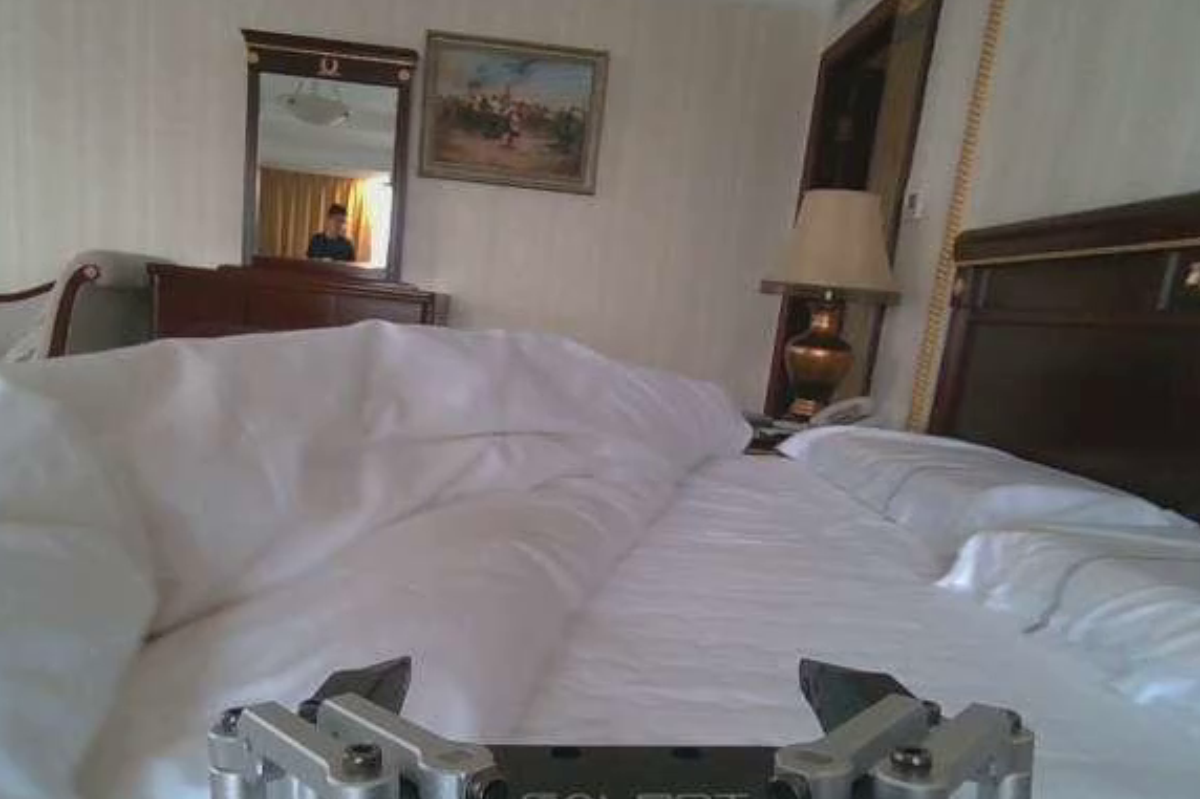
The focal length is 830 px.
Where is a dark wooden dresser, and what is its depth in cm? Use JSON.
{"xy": [267, 296], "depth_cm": 324.6}
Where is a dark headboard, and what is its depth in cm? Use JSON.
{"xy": [1096, 355], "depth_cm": 155.7}
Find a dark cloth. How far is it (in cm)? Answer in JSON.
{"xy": [322, 248], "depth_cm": 363.0}
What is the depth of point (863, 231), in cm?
239.9
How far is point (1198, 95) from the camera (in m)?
1.42
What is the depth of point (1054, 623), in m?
0.93
